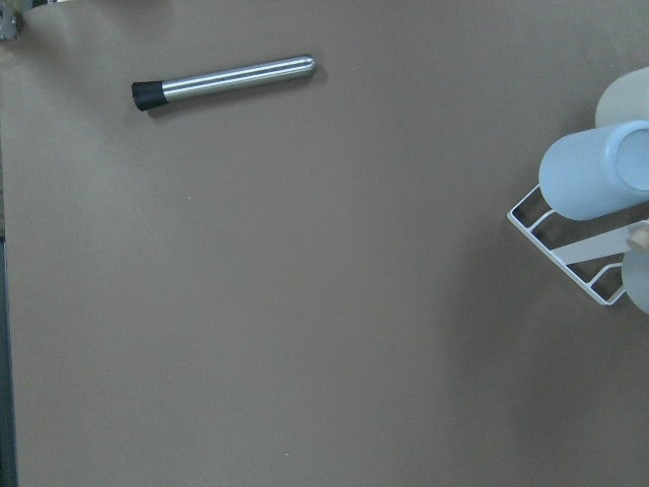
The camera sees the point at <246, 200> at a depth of 52.3cm.
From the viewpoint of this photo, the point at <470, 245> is 49.3cm away.
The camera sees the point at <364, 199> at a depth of 51.0cm.
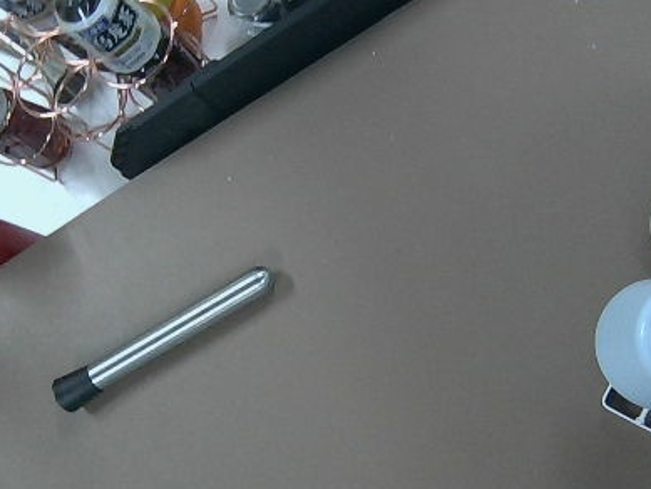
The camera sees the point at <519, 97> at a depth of 59.1cm.
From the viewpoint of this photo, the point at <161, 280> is 66.1cm away.
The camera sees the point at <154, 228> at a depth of 67.5cm.
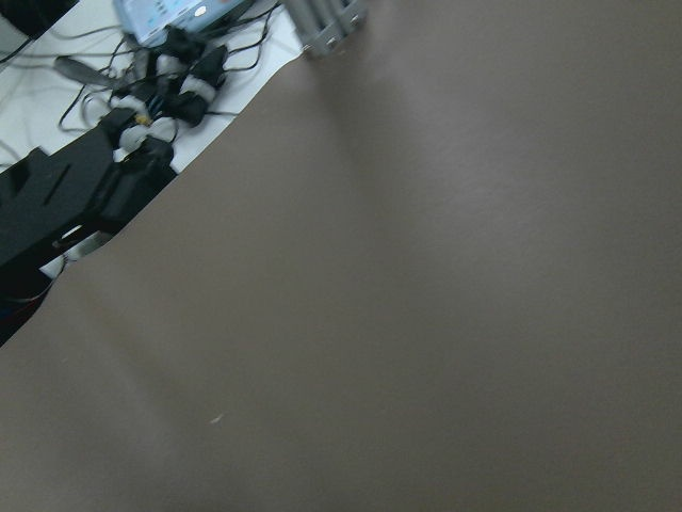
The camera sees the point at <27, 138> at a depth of 76.6cm.
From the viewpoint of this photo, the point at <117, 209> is 48.0cm away.
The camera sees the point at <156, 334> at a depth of 42.7cm.
